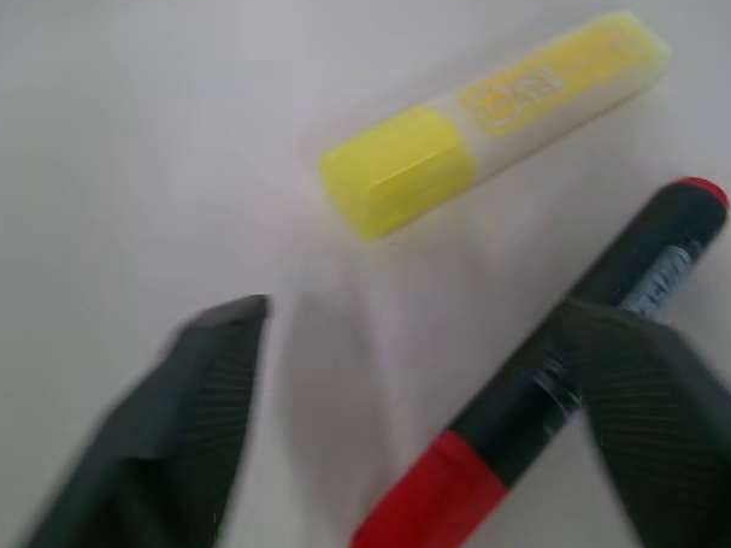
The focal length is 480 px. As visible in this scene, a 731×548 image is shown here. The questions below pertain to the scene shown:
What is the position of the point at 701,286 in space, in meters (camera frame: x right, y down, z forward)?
(0.094, 0.003, 0.132)

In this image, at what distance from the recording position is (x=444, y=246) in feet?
0.423

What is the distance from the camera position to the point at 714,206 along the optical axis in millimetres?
126

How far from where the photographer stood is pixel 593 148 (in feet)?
0.472

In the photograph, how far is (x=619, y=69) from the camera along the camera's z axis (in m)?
0.143

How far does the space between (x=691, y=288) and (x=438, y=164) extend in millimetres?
79

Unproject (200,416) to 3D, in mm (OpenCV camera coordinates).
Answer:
(-23, 19, 65)

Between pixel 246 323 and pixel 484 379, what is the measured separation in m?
0.063

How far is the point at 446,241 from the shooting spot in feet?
0.425

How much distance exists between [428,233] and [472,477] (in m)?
0.063

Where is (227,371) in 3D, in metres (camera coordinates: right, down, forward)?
(-0.022, 0.015, 0.074)

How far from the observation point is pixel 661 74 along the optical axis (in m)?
0.153

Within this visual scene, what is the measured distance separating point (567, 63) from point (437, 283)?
0.262 feet

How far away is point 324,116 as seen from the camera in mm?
143

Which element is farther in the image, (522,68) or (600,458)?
(522,68)

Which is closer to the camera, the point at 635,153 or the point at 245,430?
the point at 245,430

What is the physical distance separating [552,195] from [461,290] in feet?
0.135

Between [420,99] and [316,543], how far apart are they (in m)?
0.124

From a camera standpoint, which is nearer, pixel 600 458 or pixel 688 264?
pixel 600 458

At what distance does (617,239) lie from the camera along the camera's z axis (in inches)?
4.89

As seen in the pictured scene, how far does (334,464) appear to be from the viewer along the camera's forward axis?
106mm
